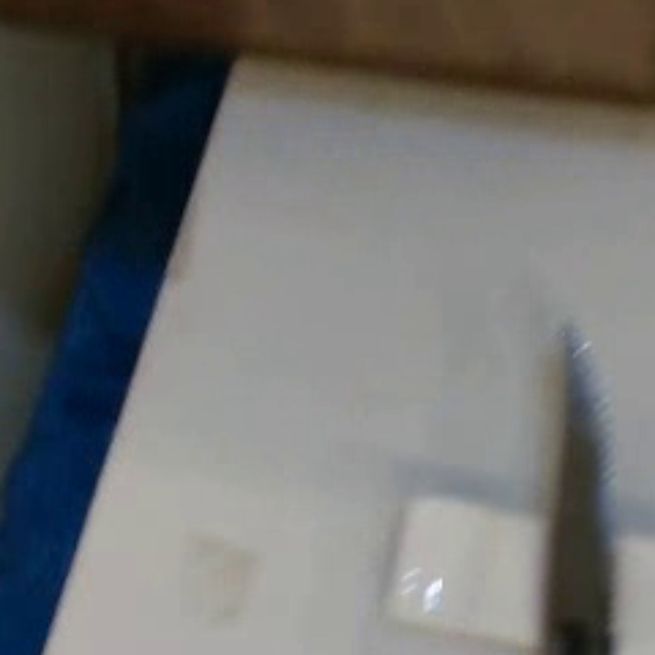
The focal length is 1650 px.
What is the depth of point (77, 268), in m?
0.721
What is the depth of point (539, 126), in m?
0.414
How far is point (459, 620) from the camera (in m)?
0.386
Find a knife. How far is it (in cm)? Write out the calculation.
Position in the image: (579, 574)
Edges: (544, 646), (612, 650)
Size in pixels = sqrt((612 - 544)**2 + (650 - 646)**2) = 68 px
Physical size ~ 1.6 cm
Depth = focal length * physical size / size in pixels = 1650 * 1.6 / 68 = 38.8 cm
